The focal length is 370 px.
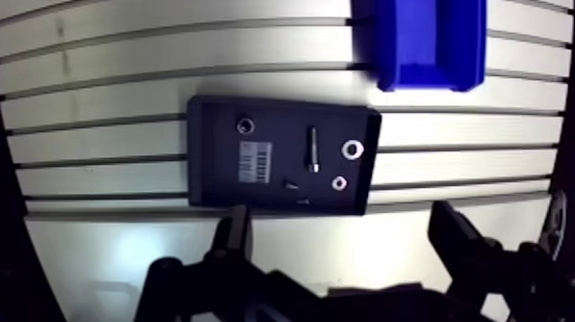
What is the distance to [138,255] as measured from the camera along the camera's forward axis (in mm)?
462

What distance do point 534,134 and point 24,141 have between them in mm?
706

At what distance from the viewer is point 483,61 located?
0.33 metres

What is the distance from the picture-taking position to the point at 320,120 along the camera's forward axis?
1.360 feet

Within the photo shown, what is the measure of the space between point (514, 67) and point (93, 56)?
521mm

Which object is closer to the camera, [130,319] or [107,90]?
[107,90]

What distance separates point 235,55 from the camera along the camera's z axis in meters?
0.39

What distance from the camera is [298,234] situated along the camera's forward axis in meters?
0.46

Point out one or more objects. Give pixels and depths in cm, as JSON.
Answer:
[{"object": "nut", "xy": [246, 125], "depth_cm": 40.8}, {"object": "small screw", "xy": [290, 184], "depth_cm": 43.6}, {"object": "aluminium table", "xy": [102, 70], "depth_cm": 38.3}, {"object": "blue bin", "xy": [427, 79], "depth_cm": 38.1}, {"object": "black tray", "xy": [210, 129], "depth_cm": 41.1}, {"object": "barcode label", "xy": [255, 161], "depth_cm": 42.8}]

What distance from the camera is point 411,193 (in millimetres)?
463

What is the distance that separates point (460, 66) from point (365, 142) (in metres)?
0.14

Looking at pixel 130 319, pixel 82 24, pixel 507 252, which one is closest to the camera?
pixel 507 252

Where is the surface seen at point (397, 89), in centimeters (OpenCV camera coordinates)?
(11.9, -7.8, 38.4)

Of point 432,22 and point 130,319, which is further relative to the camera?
point 130,319

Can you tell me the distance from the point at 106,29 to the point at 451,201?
486mm

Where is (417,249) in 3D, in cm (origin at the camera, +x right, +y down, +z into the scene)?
(18.2, 12.2, 48.3)

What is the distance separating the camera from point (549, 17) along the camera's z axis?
0.38m

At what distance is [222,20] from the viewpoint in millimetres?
373
